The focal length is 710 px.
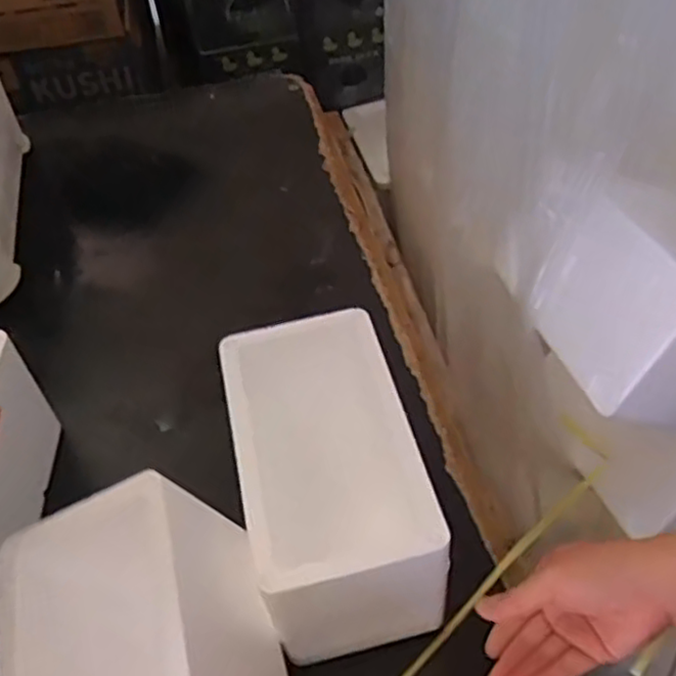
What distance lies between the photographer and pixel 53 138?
3.331 ft

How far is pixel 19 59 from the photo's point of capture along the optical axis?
115.1 cm

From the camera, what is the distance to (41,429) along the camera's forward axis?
0.645 meters

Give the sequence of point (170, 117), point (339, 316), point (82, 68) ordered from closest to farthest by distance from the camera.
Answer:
point (339, 316)
point (170, 117)
point (82, 68)

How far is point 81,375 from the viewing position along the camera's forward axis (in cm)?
72.7

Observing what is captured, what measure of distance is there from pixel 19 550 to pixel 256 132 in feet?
2.370

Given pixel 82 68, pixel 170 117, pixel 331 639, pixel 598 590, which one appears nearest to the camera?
pixel 598 590

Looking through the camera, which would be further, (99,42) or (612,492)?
(99,42)

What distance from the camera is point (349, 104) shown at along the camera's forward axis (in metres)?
1.415

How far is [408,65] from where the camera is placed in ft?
3.196

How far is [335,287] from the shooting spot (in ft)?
2.589

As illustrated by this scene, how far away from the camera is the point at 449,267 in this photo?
72.6 cm

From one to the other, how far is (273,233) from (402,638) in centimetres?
48.2

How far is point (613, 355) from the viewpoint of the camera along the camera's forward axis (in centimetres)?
53.0

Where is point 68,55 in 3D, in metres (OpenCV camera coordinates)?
(-0.435, -0.455, 1.151)

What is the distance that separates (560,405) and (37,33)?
38.09 inches

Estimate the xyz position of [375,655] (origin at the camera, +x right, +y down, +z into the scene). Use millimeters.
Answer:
(28, 235, 520)

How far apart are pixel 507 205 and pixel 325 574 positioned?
368mm

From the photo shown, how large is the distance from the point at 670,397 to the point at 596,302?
0.089 meters

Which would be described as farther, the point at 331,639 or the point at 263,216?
the point at 263,216

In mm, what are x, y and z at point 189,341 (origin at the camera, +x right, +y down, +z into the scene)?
(-154, 4, 737)

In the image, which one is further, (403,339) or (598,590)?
(403,339)

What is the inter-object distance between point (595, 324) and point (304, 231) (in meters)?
0.400
